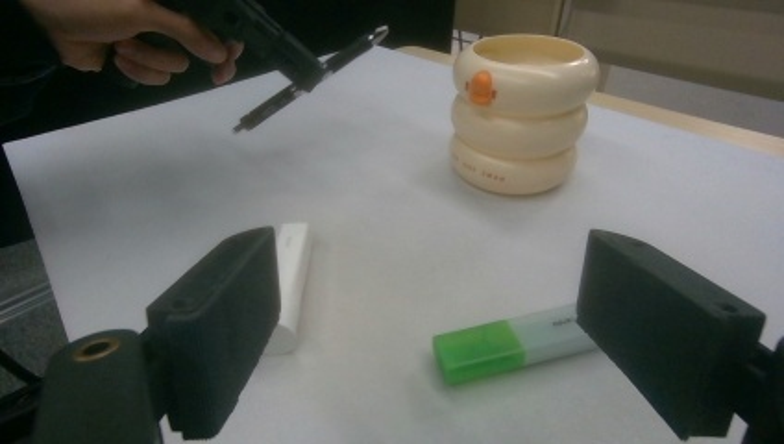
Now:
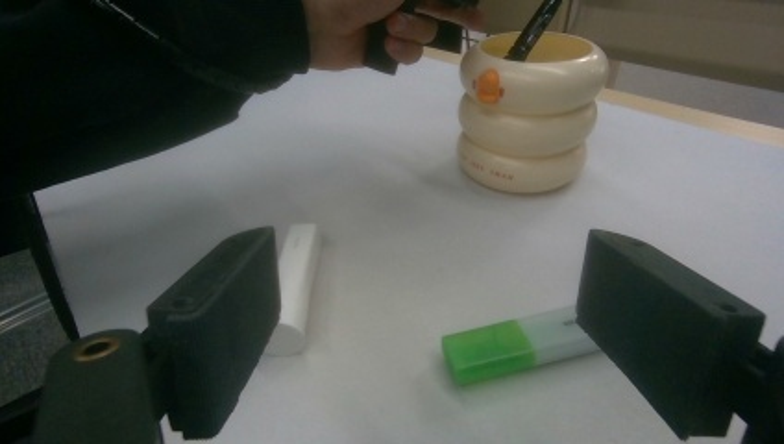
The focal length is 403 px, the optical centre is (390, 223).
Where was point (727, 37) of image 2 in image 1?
[714, 44]
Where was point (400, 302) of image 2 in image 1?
[391, 302]
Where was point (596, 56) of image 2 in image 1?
[587, 60]
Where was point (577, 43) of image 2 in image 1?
[569, 47]
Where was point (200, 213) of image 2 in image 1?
[191, 211]
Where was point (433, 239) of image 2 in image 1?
[425, 239]
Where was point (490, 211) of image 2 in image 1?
[482, 212]
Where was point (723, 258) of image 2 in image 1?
[708, 260]
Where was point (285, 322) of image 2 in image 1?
[280, 322]
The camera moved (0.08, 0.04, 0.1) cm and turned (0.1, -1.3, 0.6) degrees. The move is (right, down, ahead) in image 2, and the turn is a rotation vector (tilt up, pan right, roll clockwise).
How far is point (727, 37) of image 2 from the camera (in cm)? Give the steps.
In image 1: (714, 44)
Lens distortion: small
With the camera's turn undone = (714, 44) rotated by (-0.1, 1.3, -0.6) degrees = (727, 38)
Disparity in y = 38 - 37 = 1 px, too small to triangulate
Depth ~ 132.7 cm
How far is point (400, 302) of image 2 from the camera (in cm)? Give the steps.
In image 1: (391, 302)
Lens distortion: small
With the camera's turn undone = (391, 302) rotated by (-0.1, 1.3, -0.6) degrees = (401, 303)
Disparity in x = 401 - 400 = 1 px, too small to triangulate
Depth ~ 23.8 cm
